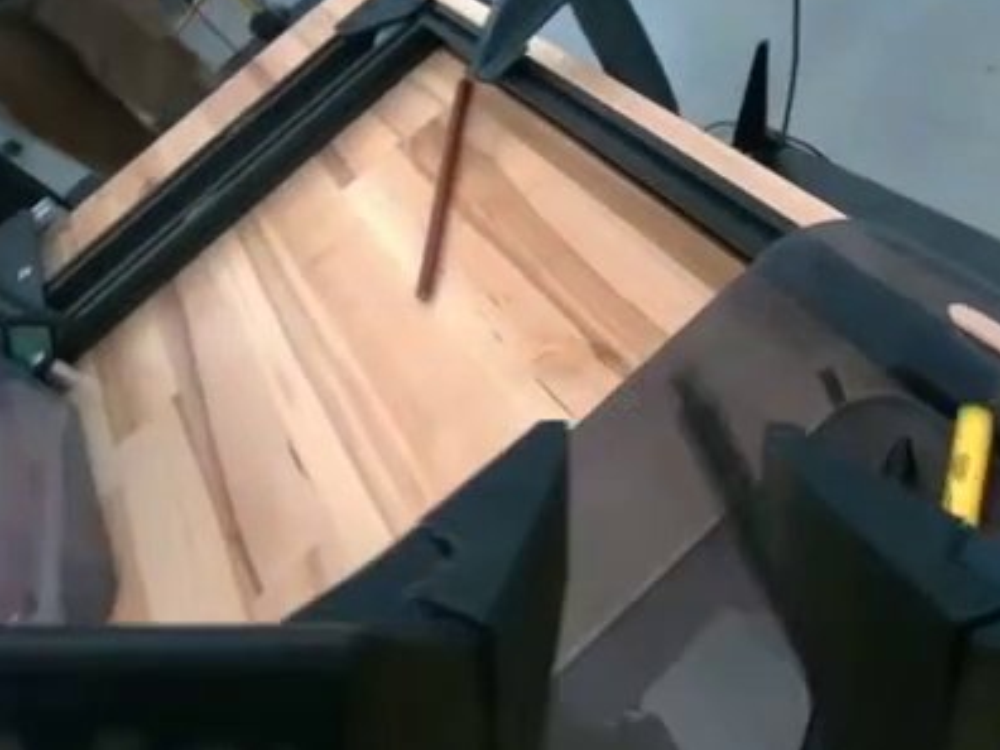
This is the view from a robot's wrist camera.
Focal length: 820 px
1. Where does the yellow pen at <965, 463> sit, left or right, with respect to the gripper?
right
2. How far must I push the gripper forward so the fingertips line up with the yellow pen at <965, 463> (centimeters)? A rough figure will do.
around 12 centimeters
